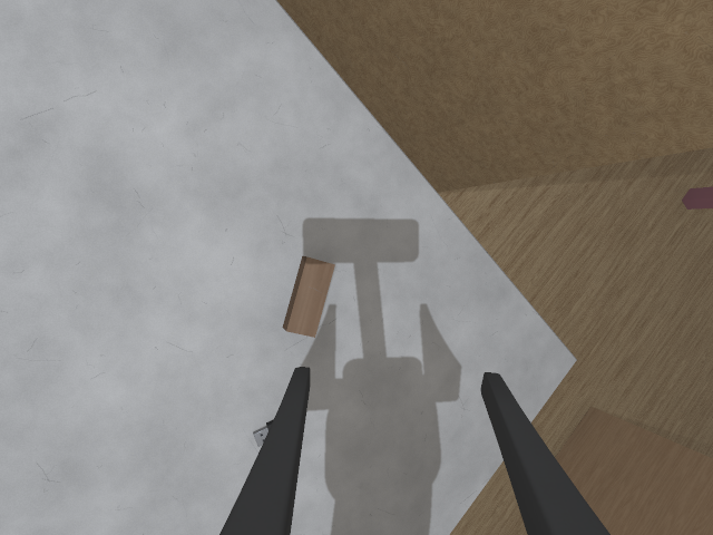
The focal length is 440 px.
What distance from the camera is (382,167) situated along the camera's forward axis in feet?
1.259

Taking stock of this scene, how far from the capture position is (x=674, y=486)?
125.9cm

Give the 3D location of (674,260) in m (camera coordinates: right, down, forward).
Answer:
(1.235, -0.028, 1.725)

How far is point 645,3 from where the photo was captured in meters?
0.510

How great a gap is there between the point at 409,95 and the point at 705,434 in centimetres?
195.0

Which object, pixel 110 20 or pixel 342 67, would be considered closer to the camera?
pixel 110 20

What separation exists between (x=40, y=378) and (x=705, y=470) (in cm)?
158.4

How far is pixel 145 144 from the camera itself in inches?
12.52

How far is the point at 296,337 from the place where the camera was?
368 millimetres

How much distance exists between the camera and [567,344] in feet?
5.124

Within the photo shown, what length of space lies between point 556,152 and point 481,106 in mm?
161

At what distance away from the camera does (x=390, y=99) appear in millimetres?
1037

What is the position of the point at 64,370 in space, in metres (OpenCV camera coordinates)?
(-0.204, 0.072, 0.310)

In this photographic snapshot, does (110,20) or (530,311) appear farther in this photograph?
(530,311)

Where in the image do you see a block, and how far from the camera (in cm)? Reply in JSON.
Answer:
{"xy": [309, 297], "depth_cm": 35.2}

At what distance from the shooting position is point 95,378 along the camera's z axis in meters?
0.317

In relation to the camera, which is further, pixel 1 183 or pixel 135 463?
pixel 135 463

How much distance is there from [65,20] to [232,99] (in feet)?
0.375
